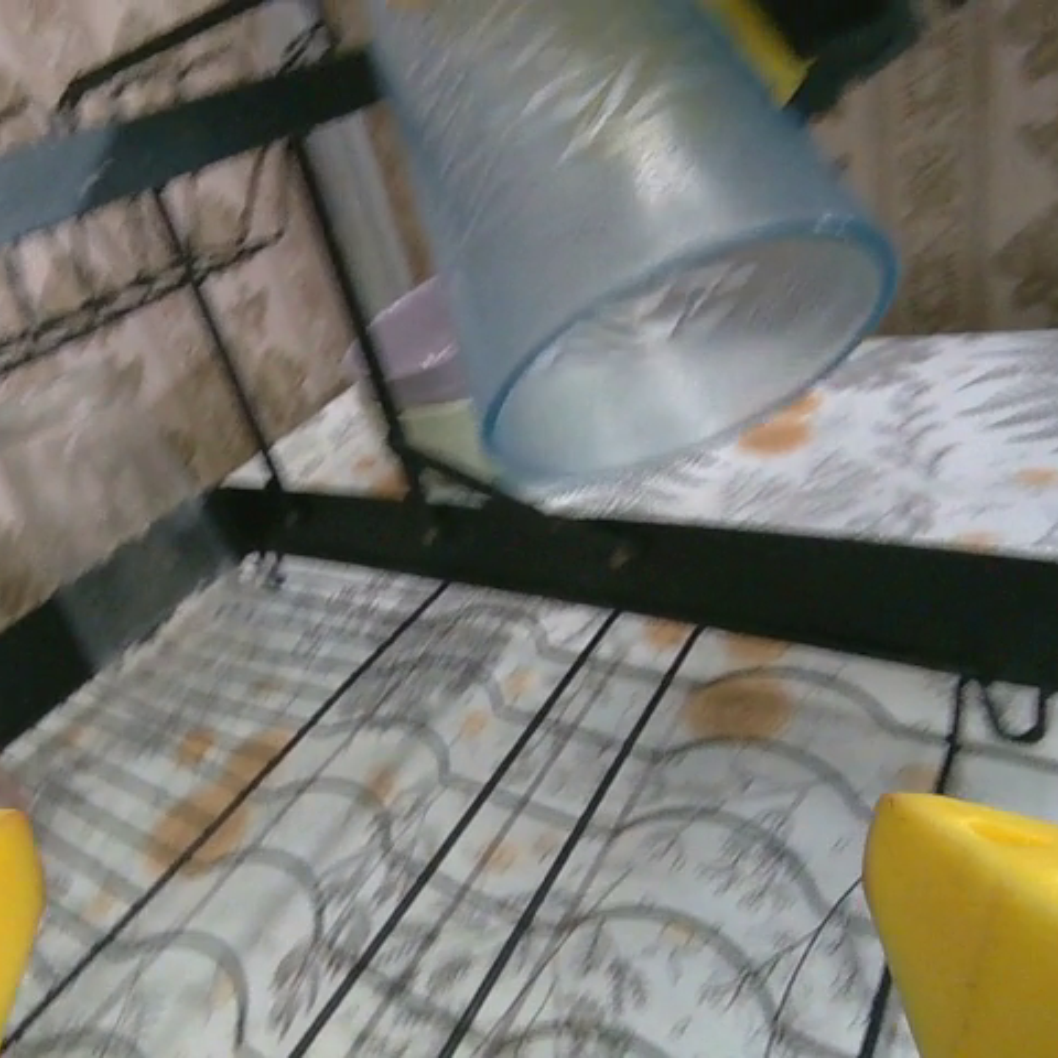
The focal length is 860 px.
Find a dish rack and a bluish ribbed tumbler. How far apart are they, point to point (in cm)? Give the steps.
Dish rack: pixel (986, 618), depth ≈ 26.1 cm
Bluish ribbed tumbler: pixel (657, 258), depth ≈ 13.8 cm
Gap across the image ≈ 15.2 cm
Depth gap = 26.1 - 13.8 = 12.3 cm
Straight-line distance = sqrt(gap across the image^2 + depth gap^2) = sqrt(15.2^2 + 12.3^2) = 19.6 cm
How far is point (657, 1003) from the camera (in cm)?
23.9
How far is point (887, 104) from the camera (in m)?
0.531
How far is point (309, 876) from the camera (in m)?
0.315
